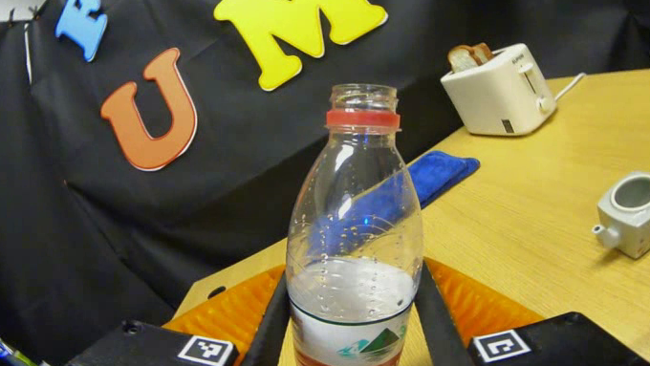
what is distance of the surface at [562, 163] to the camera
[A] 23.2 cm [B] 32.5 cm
B
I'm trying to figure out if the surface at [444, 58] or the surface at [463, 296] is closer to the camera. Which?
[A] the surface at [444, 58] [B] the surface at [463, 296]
B
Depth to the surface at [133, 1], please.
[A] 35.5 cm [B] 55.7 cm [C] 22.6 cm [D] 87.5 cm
B
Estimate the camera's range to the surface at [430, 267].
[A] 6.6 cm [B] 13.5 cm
B
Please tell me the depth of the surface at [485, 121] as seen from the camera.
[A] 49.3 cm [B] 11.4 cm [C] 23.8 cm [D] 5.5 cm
A
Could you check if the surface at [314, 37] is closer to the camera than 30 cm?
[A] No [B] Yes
A
